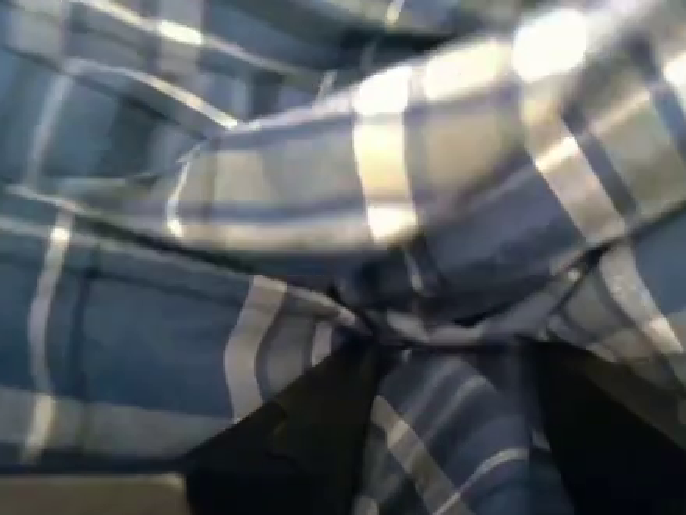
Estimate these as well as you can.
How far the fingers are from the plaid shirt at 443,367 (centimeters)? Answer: 1.6
